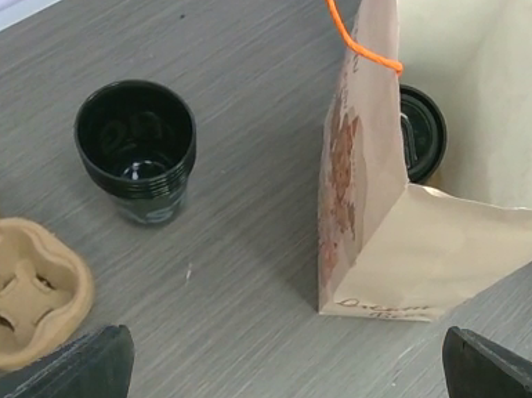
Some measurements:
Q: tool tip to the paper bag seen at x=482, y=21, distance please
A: 38.2 centimeters
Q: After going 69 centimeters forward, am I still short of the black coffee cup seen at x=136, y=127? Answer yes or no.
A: no
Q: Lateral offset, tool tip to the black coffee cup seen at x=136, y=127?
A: 13.2 centimeters left
